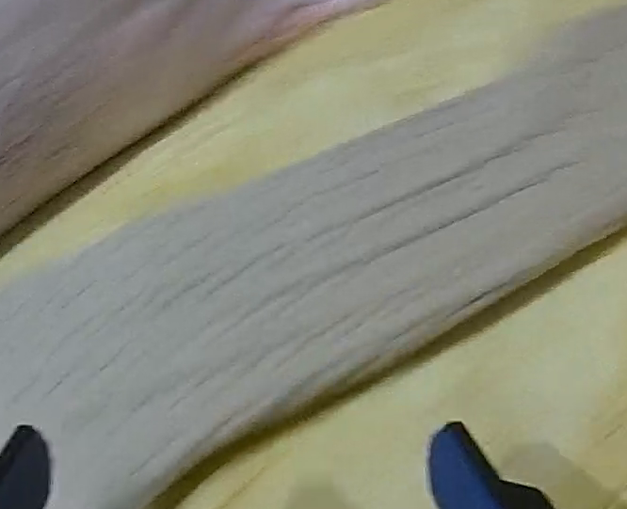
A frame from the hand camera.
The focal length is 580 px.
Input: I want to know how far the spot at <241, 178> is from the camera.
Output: The camera is 267 mm from the spot at <241, 178>.
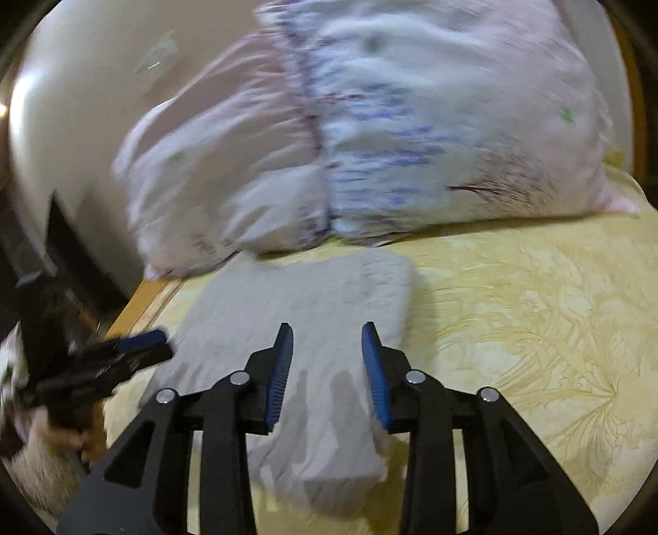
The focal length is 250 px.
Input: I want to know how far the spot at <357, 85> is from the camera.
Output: The camera is 223 mm from the spot at <357, 85>.
